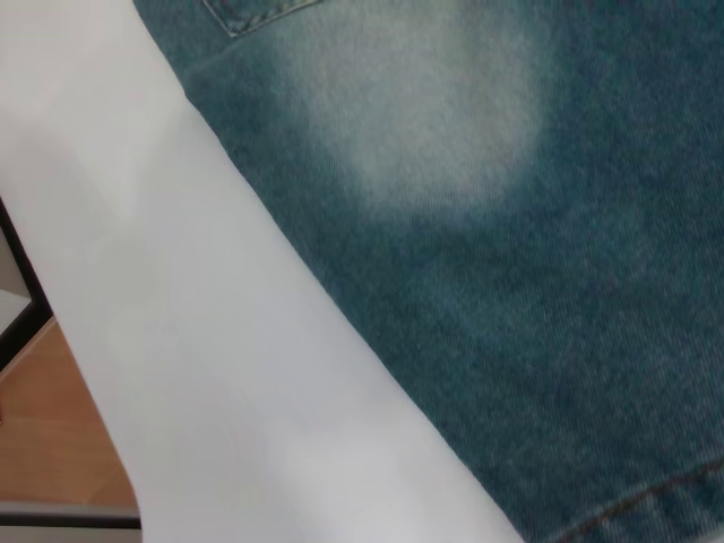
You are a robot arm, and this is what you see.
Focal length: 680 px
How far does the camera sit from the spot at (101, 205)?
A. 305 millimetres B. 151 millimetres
A.
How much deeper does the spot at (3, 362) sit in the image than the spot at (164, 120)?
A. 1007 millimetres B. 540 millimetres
A.
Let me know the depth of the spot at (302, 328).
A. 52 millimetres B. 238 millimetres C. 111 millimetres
B.
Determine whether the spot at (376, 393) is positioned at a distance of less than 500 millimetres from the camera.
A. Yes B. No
A.
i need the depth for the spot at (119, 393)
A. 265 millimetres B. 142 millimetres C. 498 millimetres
A.
